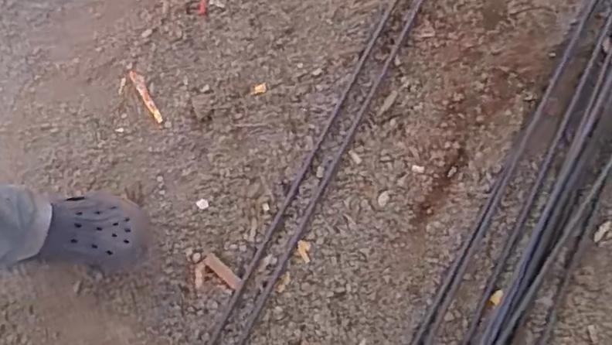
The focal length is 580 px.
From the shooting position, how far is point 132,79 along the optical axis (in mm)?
1032

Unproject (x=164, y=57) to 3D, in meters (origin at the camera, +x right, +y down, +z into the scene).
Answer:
(-0.254, -0.206, 1.043)

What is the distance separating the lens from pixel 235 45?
41.18 inches

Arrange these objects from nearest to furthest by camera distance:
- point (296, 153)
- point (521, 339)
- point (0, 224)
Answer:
point (0, 224) → point (521, 339) → point (296, 153)

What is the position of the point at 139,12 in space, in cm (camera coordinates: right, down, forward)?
(-30.6, -29.3, 107.0)

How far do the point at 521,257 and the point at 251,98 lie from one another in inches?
20.22

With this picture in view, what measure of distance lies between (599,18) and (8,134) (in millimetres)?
1050

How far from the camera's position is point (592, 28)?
1.013 meters

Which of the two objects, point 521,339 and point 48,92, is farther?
point 48,92

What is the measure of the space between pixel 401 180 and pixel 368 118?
12.0 centimetres

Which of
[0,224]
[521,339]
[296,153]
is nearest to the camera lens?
[0,224]

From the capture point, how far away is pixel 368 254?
926 millimetres

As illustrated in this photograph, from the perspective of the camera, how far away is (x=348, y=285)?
0.914 metres

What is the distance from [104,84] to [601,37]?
2.858 ft

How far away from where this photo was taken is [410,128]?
988 millimetres

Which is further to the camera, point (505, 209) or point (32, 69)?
point (32, 69)

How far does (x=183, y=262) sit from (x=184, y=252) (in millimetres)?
16

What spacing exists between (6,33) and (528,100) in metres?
0.939

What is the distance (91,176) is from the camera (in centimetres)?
99.0

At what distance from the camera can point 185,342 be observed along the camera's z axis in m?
0.908

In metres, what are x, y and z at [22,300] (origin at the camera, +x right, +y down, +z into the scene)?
(-0.452, 0.204, 0.930)

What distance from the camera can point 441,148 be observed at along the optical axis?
3.190 ft

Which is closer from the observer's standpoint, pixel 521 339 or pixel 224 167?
pixel 521 339
